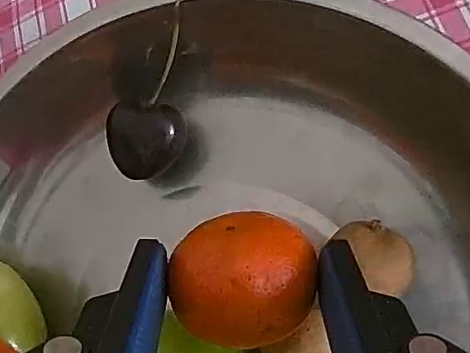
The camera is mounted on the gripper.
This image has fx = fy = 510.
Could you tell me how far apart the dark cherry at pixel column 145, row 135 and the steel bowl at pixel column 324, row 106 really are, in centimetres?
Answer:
5.9 centimetres
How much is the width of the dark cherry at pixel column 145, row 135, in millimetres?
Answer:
27 millimetres
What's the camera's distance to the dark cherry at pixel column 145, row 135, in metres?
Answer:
0.162 metres
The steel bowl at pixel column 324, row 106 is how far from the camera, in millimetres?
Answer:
164 millimetres
